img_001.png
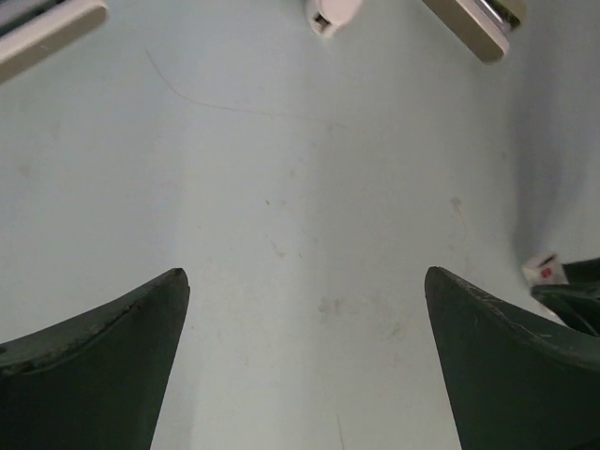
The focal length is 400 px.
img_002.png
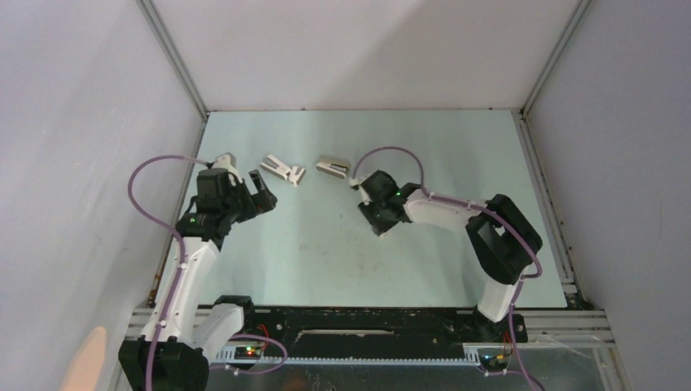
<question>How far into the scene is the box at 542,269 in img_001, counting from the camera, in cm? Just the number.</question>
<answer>38</answer>
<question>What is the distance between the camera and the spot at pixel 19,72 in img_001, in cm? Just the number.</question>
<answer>24</answer>
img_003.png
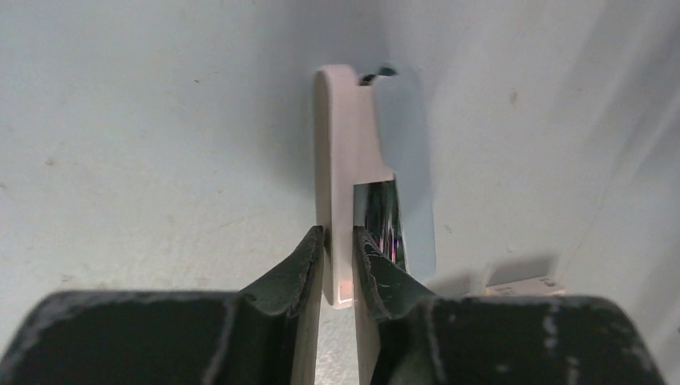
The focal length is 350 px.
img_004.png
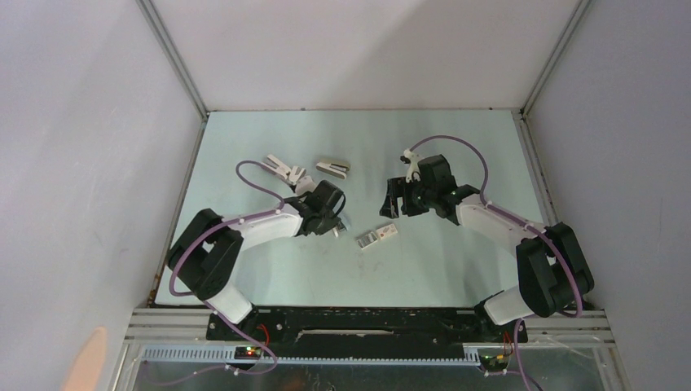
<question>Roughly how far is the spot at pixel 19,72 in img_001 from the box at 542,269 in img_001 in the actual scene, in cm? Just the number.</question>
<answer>44</answer>
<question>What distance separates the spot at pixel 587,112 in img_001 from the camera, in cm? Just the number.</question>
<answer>41</answer>
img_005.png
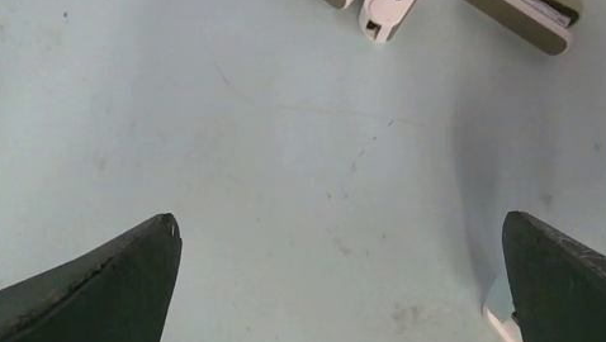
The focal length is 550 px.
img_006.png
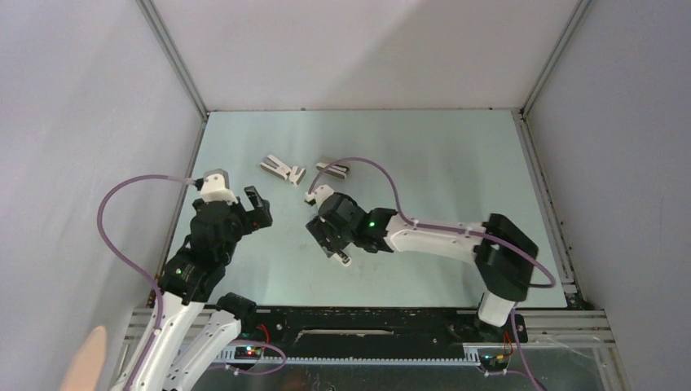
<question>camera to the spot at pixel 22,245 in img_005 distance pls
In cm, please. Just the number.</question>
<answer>35</answer>
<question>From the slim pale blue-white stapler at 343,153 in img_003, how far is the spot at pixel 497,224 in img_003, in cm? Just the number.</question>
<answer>13</answer>
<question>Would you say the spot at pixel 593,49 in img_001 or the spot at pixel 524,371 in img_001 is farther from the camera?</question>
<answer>spot at pixel 593,49 in img_001</answer>
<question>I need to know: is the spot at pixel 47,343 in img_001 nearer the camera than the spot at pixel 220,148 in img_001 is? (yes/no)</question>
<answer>yes</answer>
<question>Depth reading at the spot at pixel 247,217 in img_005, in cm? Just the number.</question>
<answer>38</answer>
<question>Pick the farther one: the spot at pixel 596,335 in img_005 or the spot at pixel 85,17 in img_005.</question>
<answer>spot at pixel 85,17 in img_005</answer>
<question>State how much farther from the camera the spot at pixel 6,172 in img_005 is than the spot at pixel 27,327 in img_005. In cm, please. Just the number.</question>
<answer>28</answer>
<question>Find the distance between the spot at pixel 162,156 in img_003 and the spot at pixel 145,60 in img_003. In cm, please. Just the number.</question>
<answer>3</answer>
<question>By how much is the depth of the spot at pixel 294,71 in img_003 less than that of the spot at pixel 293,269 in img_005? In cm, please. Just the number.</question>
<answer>23</answer>
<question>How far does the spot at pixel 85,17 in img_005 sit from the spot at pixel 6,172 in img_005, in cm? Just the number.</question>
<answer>12</answer>
